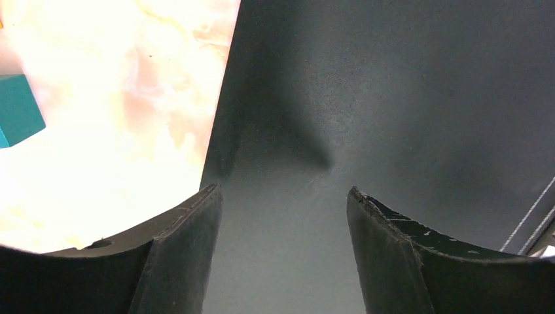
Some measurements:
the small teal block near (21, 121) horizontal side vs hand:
Left
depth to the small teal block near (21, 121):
119 millimeters
